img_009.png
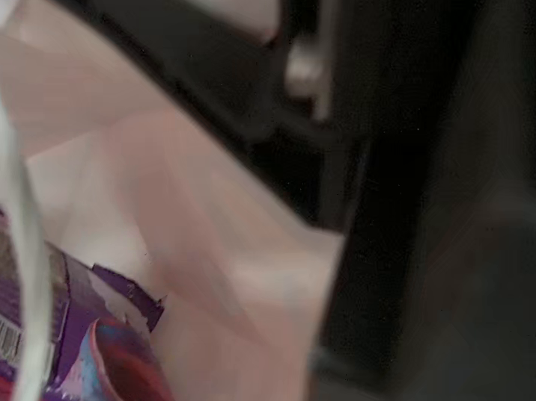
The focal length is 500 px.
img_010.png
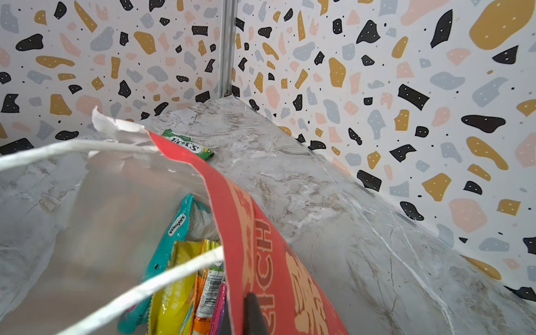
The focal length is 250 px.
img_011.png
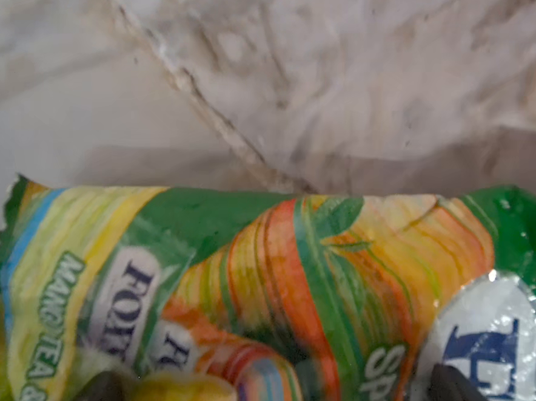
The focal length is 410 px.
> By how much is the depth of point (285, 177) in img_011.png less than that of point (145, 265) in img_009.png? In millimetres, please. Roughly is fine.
210 millimeters.
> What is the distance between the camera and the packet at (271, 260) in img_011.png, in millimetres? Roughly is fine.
85 millimeters.
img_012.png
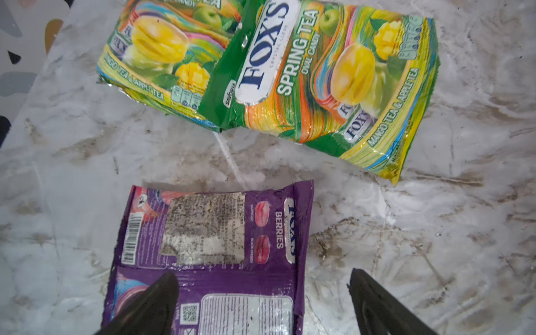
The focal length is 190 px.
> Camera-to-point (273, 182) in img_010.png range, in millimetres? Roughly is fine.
540 millimeters.
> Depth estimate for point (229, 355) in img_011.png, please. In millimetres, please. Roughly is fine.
86 millimeters.
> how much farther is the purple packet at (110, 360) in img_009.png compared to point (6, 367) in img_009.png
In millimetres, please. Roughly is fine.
39 millimeters.
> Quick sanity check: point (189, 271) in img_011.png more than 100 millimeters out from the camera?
No.
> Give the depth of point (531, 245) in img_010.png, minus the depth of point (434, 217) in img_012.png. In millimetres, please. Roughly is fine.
291 millimeters.
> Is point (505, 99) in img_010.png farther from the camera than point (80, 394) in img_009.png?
Yes.
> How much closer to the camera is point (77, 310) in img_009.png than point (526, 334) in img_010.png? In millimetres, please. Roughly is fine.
188 millimeters.
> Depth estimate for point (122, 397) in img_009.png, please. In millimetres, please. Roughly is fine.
201 millimeters.
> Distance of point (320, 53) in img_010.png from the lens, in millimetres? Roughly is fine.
579 millimeters.
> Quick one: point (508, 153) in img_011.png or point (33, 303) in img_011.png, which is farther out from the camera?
Point (508, 153) in img_011.png.
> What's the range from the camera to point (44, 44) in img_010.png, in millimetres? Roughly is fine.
459 millimeters.
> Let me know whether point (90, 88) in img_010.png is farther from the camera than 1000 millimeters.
No.
